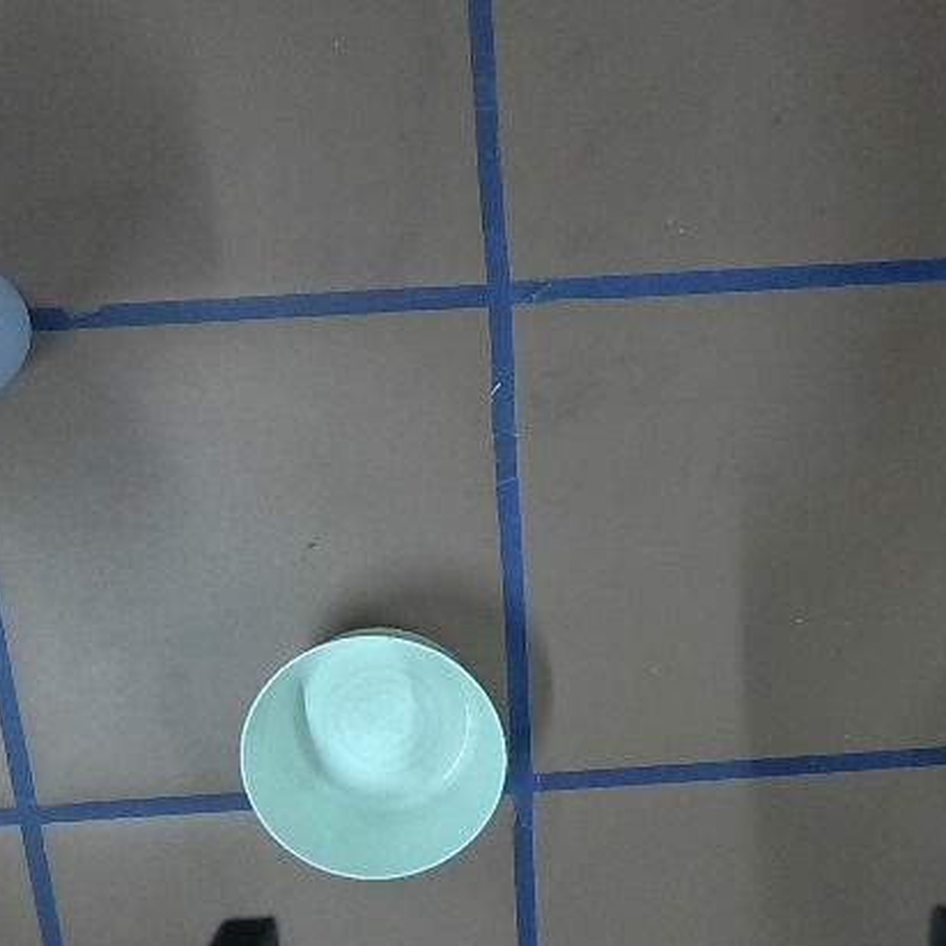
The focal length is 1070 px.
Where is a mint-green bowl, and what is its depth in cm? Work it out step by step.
Location: (373, 756)
Endpoints: (282, 667), (463, 847)
Apparent span = sqrt((463 - 282)^2 + (847 - 667)^2) = 255 px
True span ≈ 11.7 cm
Depth = focal length * true span / apparent span = 1070 * 11.7 / 255 = 49.1 cm
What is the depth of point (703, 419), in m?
0.48
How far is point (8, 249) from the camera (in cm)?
45.6
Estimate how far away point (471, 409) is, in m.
0.48
